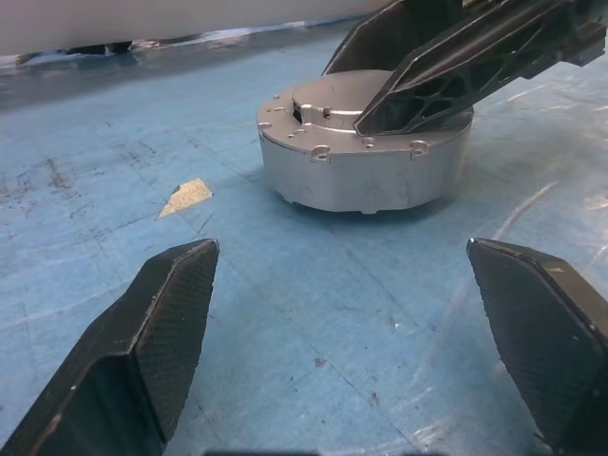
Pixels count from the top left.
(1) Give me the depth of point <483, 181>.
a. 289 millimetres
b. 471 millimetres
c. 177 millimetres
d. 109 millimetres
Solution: c. 177 millimetres
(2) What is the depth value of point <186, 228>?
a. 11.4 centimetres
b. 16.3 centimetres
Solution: b. 16.3 centimetres
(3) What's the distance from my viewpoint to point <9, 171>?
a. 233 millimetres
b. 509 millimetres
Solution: a. 233 millimetres
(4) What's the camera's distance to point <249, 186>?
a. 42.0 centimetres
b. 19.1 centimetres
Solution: b. 19.1 centimetres
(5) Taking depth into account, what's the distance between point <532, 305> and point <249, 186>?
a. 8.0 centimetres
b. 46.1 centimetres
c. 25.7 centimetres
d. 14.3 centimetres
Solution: d. 14.3 centimetres
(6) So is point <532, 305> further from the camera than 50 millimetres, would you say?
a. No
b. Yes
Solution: b. Yes
